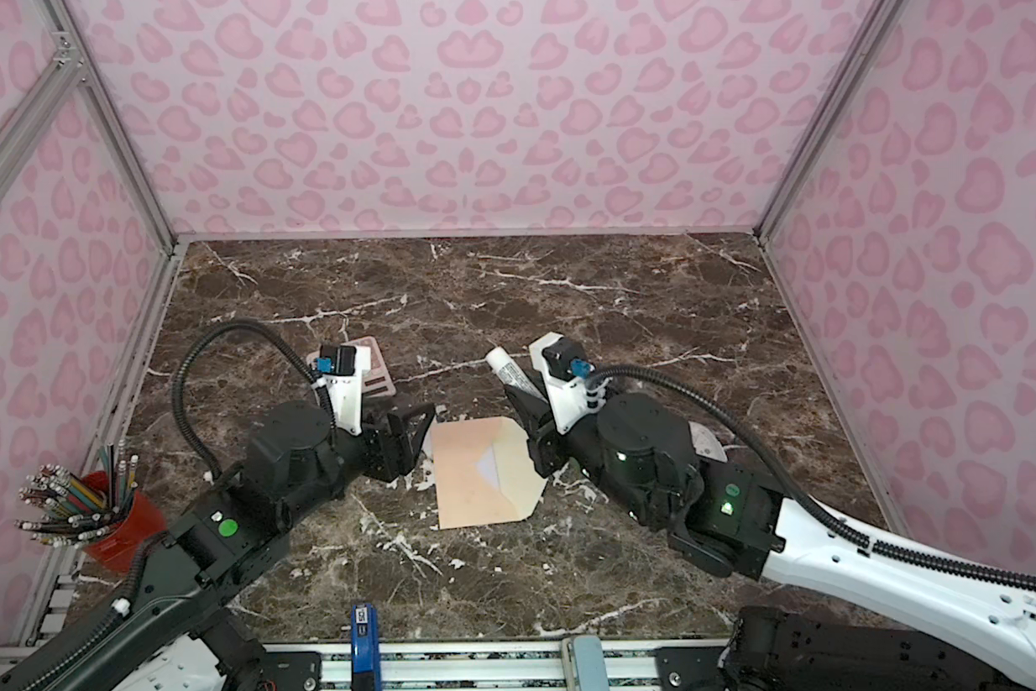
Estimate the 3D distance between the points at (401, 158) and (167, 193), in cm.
45.9
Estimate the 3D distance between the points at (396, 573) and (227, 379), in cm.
41.7
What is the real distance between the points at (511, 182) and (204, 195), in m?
0.58
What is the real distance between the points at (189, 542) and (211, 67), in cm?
75.4
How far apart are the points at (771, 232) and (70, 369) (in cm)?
128.4
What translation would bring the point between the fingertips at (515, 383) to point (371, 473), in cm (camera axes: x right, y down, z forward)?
-15.7, 8.7, -5.0
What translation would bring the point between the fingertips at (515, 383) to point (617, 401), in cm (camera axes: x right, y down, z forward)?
6.5, -1.1, -17.5
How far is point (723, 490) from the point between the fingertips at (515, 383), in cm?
24.6
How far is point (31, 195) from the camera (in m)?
0.89
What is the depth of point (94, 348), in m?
1.05
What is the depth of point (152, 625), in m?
0.48
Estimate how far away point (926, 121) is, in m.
0.88
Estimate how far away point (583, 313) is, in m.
1.11
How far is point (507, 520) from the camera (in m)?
0.88
